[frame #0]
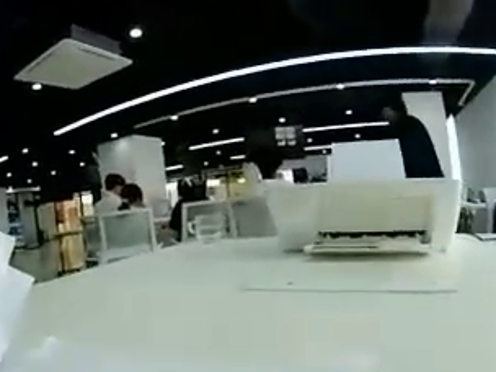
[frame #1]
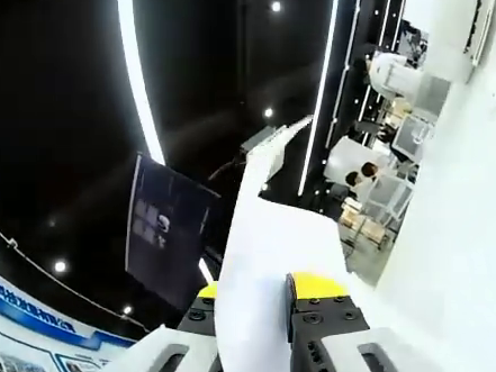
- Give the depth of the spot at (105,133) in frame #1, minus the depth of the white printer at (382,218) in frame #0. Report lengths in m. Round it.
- 1.2 m
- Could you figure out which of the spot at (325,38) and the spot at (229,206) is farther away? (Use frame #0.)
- the spot at (325,38)
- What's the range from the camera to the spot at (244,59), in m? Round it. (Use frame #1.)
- 2.7 m
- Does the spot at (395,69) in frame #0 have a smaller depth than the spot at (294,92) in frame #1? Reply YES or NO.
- NO
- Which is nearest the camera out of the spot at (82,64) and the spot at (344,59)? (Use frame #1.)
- the spot at (82,64)
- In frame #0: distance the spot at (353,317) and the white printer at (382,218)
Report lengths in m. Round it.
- 0.4 m
